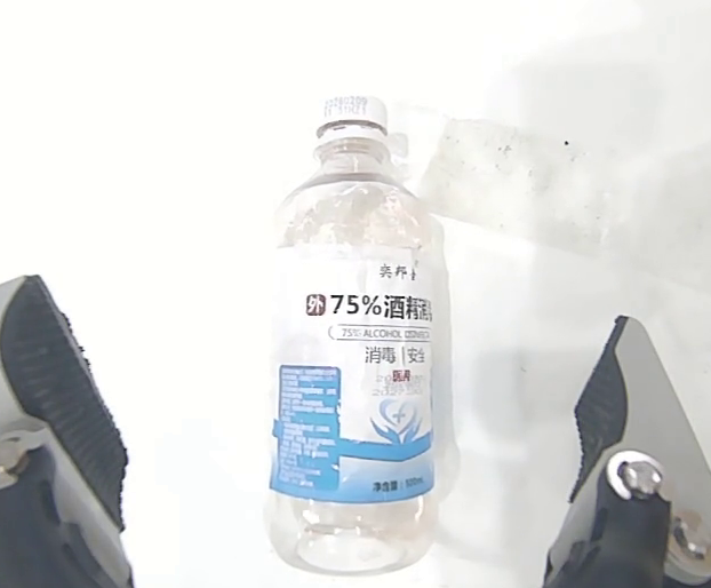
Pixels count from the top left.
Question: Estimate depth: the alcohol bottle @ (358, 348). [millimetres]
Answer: 190mm

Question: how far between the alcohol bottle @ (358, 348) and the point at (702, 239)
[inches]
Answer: 6.0in

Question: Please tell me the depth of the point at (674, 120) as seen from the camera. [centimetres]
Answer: 23.2cm

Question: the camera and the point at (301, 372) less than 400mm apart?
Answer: yes

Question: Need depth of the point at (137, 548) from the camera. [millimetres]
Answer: 271mm

